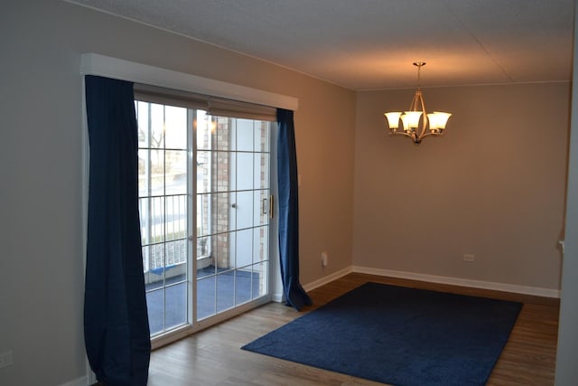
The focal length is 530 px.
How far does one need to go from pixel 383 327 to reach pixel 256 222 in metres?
1.67

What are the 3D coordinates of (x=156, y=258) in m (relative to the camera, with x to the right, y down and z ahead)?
(-1.09, 0.54, 4.40)

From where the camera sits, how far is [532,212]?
253 inches

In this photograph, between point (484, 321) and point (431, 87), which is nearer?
point (484, 321)

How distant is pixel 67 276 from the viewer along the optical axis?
11.7 feet

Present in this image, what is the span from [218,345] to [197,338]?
0.86 feet

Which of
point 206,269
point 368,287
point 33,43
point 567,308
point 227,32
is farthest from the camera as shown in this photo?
point 368,287

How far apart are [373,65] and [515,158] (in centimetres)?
233

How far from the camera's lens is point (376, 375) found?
397 cm

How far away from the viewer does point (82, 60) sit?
3.56 metres

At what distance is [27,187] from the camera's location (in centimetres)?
329

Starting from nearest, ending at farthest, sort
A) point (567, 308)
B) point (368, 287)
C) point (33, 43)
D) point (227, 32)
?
1. point (567, 308)
2. point (33, 43)
3. point (227, 32)
4. point (368, 287)

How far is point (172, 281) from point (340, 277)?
9.97ft

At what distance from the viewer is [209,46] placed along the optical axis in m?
4.66

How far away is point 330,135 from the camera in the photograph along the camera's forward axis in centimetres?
673

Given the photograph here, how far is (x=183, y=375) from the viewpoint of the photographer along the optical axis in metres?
3.90

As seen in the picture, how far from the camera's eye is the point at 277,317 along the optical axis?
17.5 feet

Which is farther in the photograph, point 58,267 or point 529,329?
point 529,329

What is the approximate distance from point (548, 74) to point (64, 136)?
494 cm

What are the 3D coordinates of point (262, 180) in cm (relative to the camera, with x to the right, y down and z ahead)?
(-28, -13, 567)

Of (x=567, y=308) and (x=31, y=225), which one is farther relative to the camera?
(x=31, y=225)

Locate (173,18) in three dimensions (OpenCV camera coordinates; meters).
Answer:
(-0.83, -1.26, 3.85)

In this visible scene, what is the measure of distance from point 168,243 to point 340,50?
7.37ft
